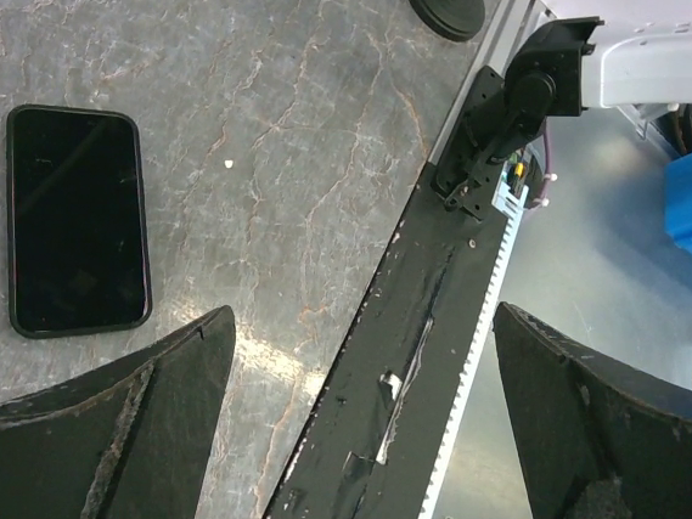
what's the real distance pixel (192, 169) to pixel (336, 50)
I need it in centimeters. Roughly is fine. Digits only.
20
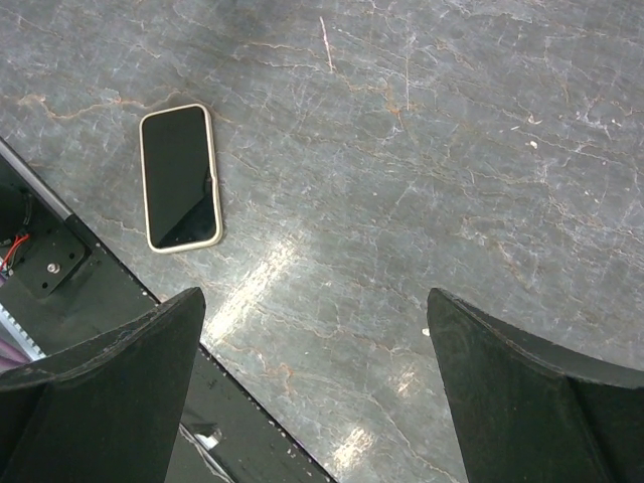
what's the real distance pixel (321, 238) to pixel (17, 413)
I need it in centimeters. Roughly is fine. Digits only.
32
